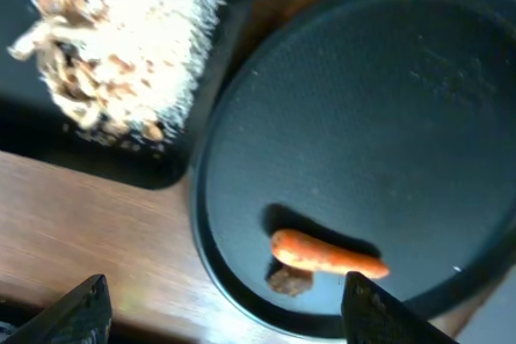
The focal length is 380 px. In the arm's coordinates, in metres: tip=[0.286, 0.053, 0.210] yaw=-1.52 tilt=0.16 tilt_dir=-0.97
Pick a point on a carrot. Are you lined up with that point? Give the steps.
Carrot: at (304, 253)
Spot straight below the gripper: (191, 102)
Error right in the picture ~ 0.100 m
Error up in the picture ~ -0.143 m
Picture right, in the arm's axes = (cos(yaw), sin(yaw)) = (cos(-1.52), sin(-1.52)) = (0.051, -0.999)
Picture up, in the arm's axes = (-sin(yaw), cos(yaw)) = (0.999, 0.051)
Move = error right * picture right + error up * picture up = 0.100 * (0.051, -0.999) + (-0.143) * (0.999, 0.051) = (-0.138, -0.107) m
Target = tip + move = (0.286, 0.053) + (-0.138, -0.107) = (0.148, -0.054) m
Length of the move = sqrt((-0.138)**2 + (-0.107)**2) = 0.175 m
Lined up (within 0.02 m)? 0.175 >= 0.02, so no
